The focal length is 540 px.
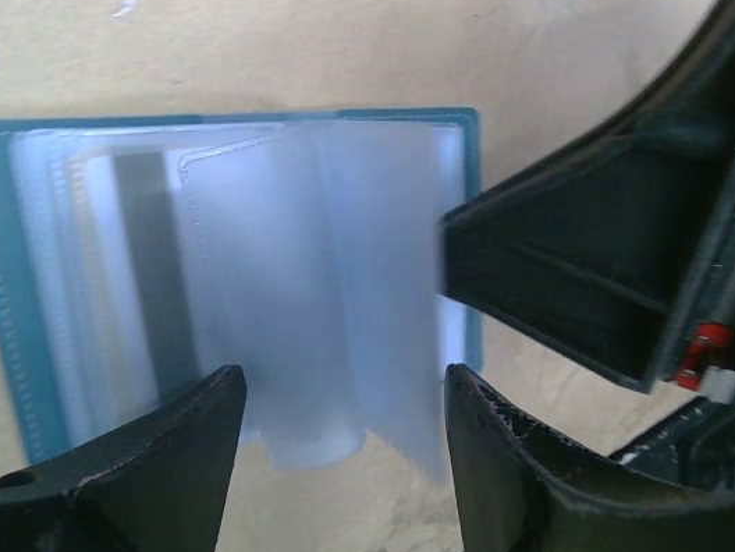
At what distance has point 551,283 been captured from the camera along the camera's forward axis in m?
0.150

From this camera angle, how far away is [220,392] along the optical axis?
0.395ft

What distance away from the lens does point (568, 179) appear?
0.136m

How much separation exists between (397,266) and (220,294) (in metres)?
0.055

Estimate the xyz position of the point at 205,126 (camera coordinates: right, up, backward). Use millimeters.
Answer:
(-46, 42, -153)

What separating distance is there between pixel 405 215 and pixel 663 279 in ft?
0.236

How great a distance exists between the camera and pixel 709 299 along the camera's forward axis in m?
0.125

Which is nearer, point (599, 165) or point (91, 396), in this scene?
point (599, 165)

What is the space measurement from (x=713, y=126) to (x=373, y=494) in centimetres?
17.2

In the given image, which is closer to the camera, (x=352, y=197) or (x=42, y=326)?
(x=42, y=326)

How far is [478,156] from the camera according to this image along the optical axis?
0.205 metres

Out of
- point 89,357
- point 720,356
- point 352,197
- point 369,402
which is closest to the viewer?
point 720,356

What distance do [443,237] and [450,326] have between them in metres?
0.048

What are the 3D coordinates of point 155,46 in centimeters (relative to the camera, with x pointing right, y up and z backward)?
(-5.7, 6.1, -14.5)

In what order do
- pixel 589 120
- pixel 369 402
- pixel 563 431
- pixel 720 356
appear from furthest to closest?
pixel 563 431 → pixel 589 120 → pixel 369 402 → pixel 720 356

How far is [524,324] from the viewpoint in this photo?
15.6 cm

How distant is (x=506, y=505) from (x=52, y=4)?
150 millimetres

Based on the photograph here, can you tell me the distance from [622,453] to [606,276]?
0.667 ft

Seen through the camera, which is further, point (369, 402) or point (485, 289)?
point (369, 402)

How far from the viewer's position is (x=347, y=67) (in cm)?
17.3

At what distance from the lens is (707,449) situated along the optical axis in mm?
325

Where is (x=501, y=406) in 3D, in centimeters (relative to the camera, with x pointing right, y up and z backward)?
(2.7, -2.6, -10.8)

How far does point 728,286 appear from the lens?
0.402 ft
